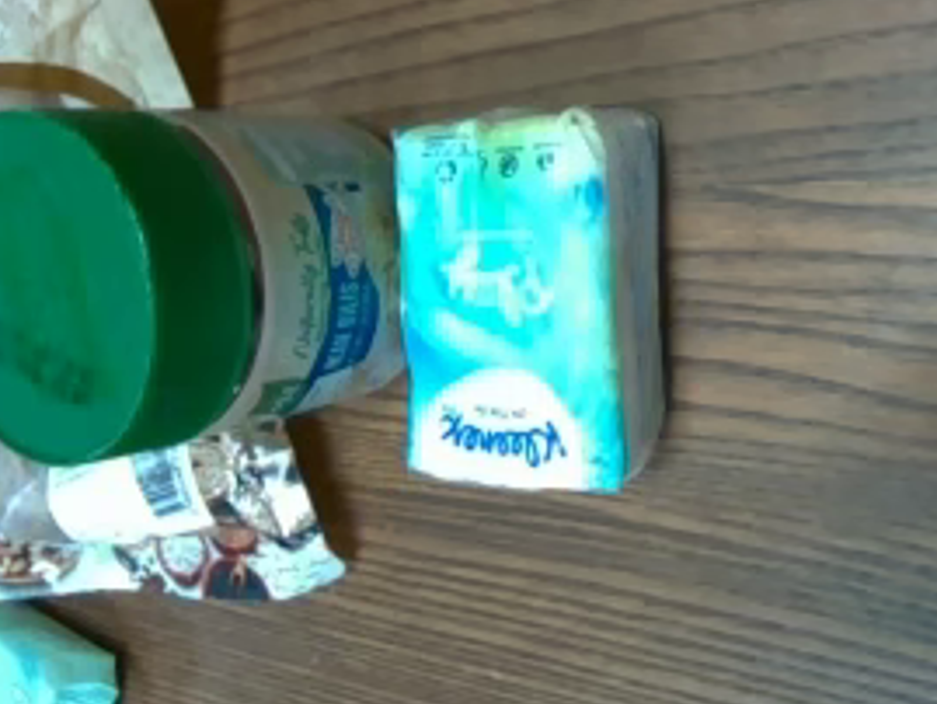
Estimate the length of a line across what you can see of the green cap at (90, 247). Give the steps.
Actual span ~ 6.1 cm
Opposite edges: (90, 113), (90, 458)
Apparent span = 458 - 113 = 345 px
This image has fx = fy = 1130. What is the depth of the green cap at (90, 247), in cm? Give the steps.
Depth = focal length * actual span / apparent span = 1130 * 6.1 / 345 = 20.0 cm
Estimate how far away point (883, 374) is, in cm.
21.9
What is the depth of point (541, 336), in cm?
22.1
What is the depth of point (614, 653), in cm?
25.9
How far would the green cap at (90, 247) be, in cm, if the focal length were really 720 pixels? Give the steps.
Depth = focal length * actual span / apparent span = 720 * 6.1 / 345 = 12.7 cm
